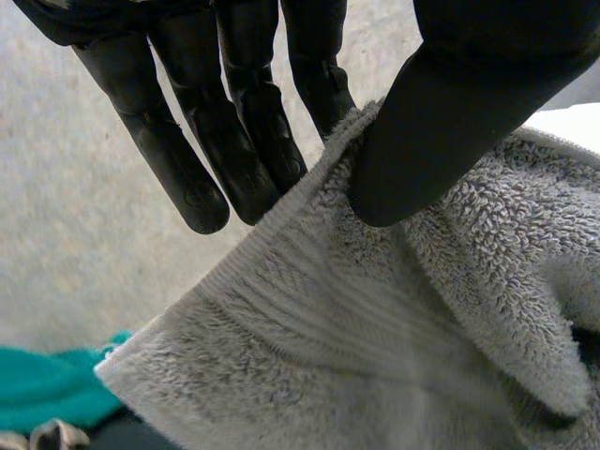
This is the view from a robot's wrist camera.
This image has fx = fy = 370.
<question>camera to pixel (64,206) distance pls
In centimetres, please.</question>
<answer>56.6</answer>
<question>Not the pixel distance, the real one: how far is pixel (22,390) from pixel (392,71) in centimetres?</question>
<answer>76.5</answer>
<question>From the camera, how far is pixel (156,128) in centimetres?</question>
<answer>12.4</answer>
<question>Now determine: pixel (22,390) or pixel (392,71), which is farther from the camera?</question>
<answer>pixel (392,71)</answer>
